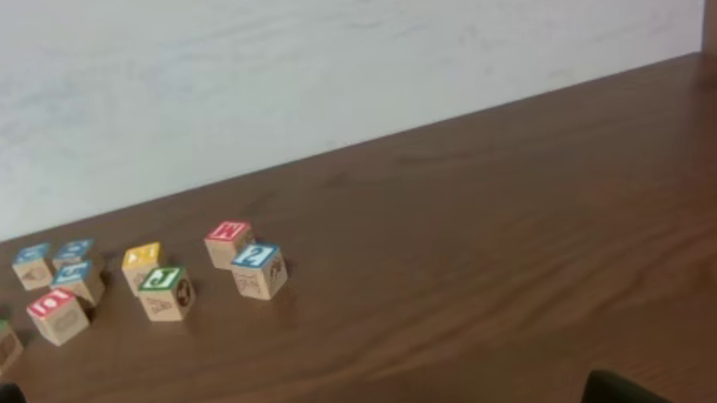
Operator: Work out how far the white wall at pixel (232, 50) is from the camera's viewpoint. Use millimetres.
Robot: Around 561 mm.
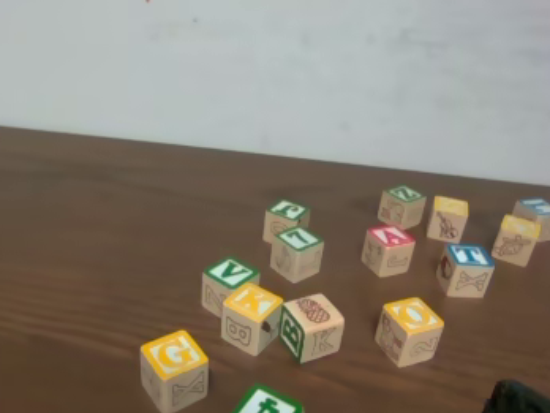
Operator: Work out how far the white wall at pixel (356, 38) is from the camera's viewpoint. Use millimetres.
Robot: Around 562 mm.
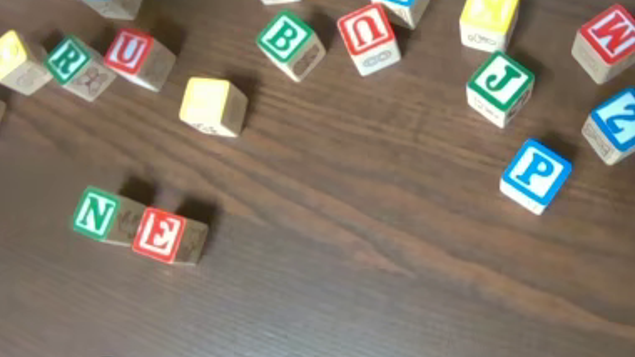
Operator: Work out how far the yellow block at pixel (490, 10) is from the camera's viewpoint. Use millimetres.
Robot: Around 325 mm.
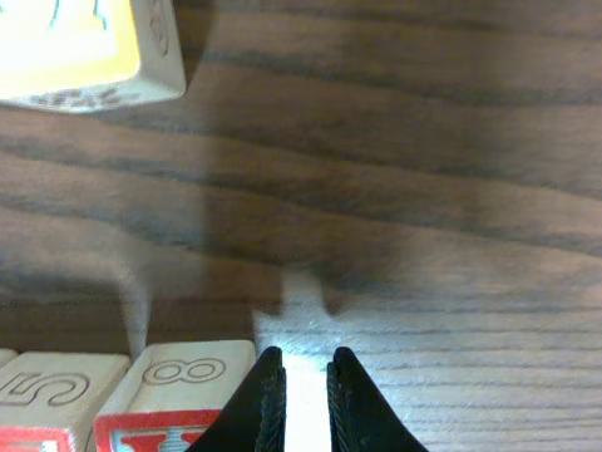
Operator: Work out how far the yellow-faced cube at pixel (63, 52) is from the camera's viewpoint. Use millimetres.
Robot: Around 68 mm.
